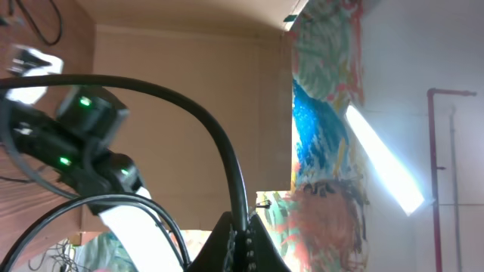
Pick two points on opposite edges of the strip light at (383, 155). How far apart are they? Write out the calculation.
Physical size ≈ 15.6 cm
Opposite edges: (373, 164), (390, 151)
Apparent size = √((390 − 373)² + (164 − 151)²) = 21 px
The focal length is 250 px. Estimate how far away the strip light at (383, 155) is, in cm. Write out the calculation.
Distance = focal length × physical size ÷ apparent size = 250 × 15.6 ÷ 21 = 185.7 cm
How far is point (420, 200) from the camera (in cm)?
160.0
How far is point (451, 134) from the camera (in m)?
1.794
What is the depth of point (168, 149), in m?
0.934
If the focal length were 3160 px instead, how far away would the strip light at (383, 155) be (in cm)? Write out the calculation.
Distance = focal length × physical size ÷ apparent size = 3160 × 15.6 ÷ 21 = 2347.4 cm
